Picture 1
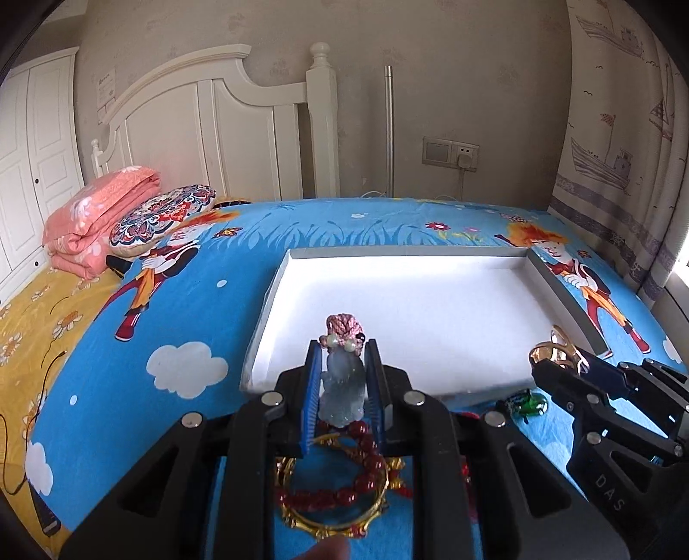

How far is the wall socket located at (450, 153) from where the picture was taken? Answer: 0.69 meters
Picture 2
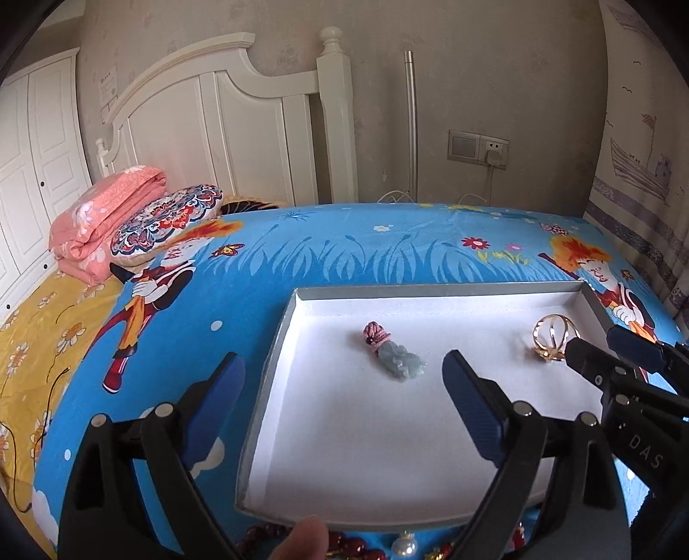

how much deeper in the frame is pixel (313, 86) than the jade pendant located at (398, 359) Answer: 0.39 meters
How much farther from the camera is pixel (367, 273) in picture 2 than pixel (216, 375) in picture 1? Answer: 0.09 meters
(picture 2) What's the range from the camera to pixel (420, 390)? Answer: 0.17 meters
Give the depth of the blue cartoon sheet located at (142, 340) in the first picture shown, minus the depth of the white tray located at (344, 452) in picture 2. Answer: 0.07 meters
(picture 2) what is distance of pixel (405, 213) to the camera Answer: 0.38 meters
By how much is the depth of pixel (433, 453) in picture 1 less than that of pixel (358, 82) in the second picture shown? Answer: 0.52 meters
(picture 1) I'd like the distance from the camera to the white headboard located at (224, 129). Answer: 0.76 meters
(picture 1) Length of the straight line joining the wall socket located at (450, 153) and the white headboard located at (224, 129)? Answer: 0.76 meters
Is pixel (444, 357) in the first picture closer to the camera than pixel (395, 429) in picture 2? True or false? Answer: False
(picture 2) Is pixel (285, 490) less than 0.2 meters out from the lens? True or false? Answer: True
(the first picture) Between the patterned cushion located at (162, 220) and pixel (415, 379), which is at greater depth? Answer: The patterned cushion located at (162, 220)
